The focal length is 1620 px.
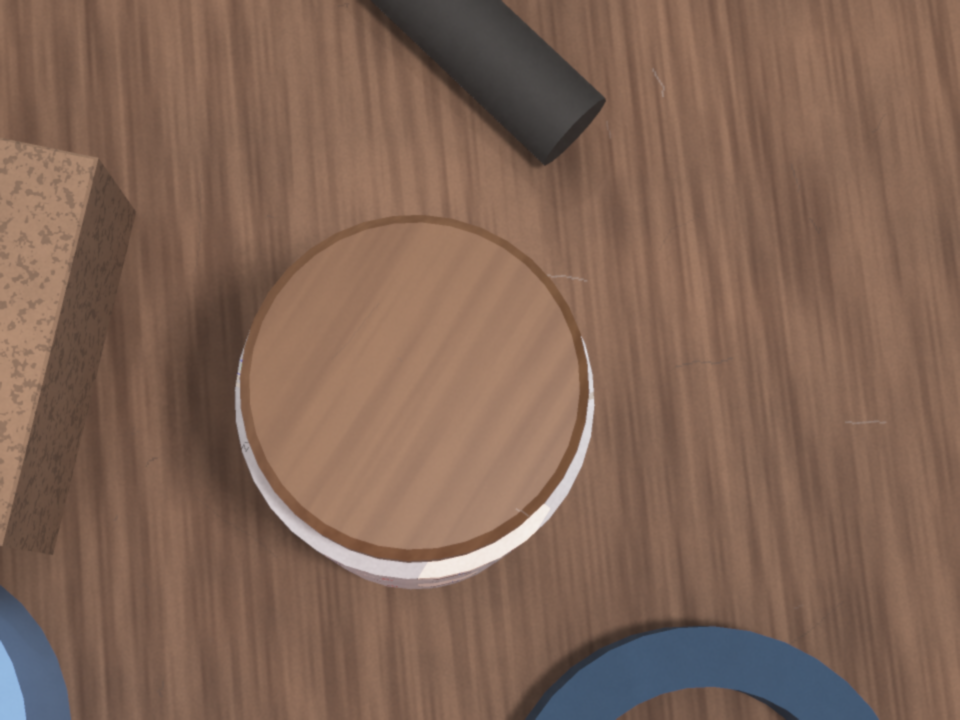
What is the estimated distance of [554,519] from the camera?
0.44m

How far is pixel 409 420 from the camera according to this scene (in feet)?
0.98

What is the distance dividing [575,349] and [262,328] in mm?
58

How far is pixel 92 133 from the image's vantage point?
1.487 feet

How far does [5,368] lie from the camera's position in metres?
0.39

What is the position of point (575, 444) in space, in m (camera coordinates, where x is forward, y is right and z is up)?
(0.301, 0.018, -0.016)

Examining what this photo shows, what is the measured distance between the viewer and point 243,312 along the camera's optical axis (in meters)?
0.45

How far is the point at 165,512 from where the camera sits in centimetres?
43.8

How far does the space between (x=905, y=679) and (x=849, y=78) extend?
169 millimetres

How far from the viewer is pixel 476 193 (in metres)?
0.46

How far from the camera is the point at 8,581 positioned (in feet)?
1.42

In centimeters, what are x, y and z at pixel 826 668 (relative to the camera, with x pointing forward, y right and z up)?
(41.4, 8.8, -7.9)

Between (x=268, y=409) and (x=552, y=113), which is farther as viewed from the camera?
(x=552, y=113)

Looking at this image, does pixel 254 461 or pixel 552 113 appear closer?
pixel 254 461

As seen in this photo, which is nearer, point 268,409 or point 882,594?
point 268,409

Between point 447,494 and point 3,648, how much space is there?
144 millimetres

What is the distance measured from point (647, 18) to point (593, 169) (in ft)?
0.16

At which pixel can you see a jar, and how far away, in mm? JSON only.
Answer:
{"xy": [414, 399], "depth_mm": 300}
